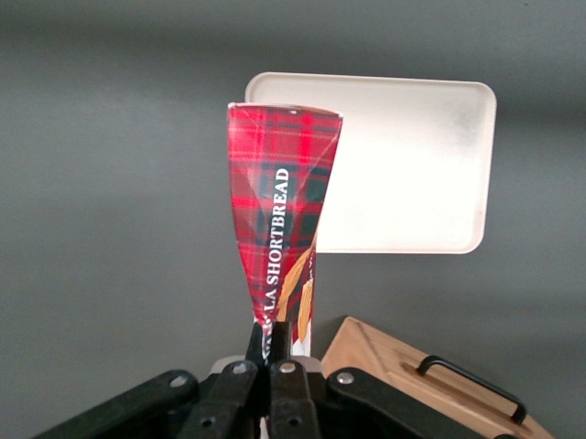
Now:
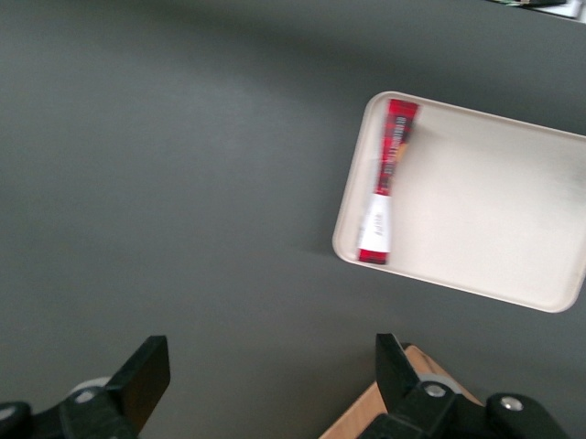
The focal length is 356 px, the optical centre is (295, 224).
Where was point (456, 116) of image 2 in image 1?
[337, 84]
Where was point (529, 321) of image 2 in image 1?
[449, 266]
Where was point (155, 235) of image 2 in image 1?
[59, 271]
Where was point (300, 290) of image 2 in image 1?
[226, 290]
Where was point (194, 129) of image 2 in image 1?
[72, 150]
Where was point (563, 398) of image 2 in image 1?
[491, 327]
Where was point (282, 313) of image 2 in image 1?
[214, 317]
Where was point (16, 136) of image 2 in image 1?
out of view
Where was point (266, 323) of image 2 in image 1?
[201, 331]
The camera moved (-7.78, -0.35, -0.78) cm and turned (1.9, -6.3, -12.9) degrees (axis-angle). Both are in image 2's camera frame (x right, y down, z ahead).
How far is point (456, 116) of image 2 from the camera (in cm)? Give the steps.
Match in image 1: (337, 84)
Lens distortion: small
With the camera's turn undone = (337, 84) rotated by (-1.9, 6.3, 12.9) degrees = (406, 112)
Disparity in x = 406 - 456 = -50 px
Pixels from centre = 406 - 295 = 111 px
Depth = (focal length * move right - pixels from centre * move ahead) / disparity = (356 * (-7.78) - 111 * (-0.78)) / (-50) = (-2769.68 - (-86.58)) / (-50) = -2683.1 / (-50) = 53.7 cm
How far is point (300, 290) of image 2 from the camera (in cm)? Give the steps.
Match in image 1: (226, 290)
Lens distortion: small
With the camera's turn undone = (226, 290) rotated by (-1.9, 6.3, 12.9) degrees = (251, 288)
Disparity in x = 251 - 300 = -49 px
Pixels from centre = 251 - 295 = -44 px
Depth = (focal length * move right - pixels from centre * move ahead) / disparity = (356 * (-7.78) - (-44) * (-0.78)) / (-49) = (-2769.68 - 34.32) / (-49) = -2804 / (-49) = 57.2 cm
